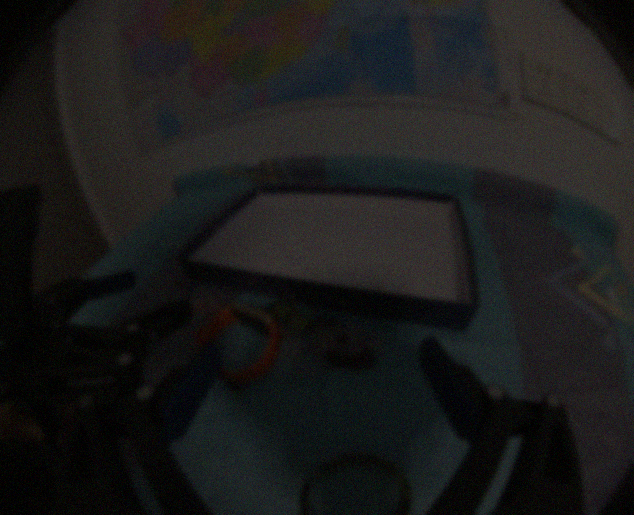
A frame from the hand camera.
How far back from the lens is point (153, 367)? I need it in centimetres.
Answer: 17.3 cm.
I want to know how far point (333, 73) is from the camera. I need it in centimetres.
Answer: 29.3 cm.
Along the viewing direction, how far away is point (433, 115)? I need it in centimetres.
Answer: 28.5 cm.
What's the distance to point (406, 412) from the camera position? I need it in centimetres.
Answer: 12.8 cm.
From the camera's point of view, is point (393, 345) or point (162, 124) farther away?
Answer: Point (162, 124).
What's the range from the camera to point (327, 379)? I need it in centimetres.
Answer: 15.6 cm.
